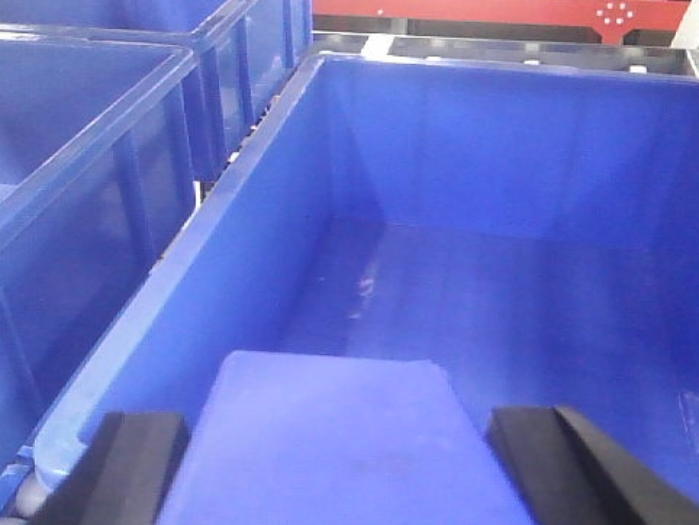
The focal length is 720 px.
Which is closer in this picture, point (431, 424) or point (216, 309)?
point (431, 424)

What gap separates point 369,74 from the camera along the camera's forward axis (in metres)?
0.654

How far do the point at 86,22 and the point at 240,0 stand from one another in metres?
0.347

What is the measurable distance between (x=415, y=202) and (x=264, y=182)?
23.6 cm

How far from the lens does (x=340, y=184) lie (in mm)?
716

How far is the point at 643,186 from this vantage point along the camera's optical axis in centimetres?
65.8

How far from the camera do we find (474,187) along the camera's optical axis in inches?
27.20

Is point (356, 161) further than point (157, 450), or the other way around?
point (356, 161)

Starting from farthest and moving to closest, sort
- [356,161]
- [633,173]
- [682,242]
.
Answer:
[356,161], [633,173], [682,242]

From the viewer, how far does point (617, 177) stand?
0.659m

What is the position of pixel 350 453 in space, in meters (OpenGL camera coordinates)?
(0.000, -0.023, -0.086)

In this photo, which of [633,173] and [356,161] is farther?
[356,161]

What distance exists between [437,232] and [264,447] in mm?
637

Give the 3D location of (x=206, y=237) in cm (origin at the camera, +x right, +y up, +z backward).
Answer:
(-8.4, 1.5, -41.9)

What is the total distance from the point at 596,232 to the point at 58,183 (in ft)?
1.571

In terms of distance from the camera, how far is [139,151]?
1.981 feet

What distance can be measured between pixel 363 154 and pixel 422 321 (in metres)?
0.185

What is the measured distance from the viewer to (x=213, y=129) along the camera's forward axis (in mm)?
753

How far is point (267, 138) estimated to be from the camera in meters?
0.522

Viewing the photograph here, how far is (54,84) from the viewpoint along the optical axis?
724 mm

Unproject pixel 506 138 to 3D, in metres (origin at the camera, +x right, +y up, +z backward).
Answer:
(0.144, 0.114, -0.660)

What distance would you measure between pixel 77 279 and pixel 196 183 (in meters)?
0.227

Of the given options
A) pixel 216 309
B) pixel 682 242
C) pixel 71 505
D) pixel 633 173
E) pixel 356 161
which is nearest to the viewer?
pixel 71 505
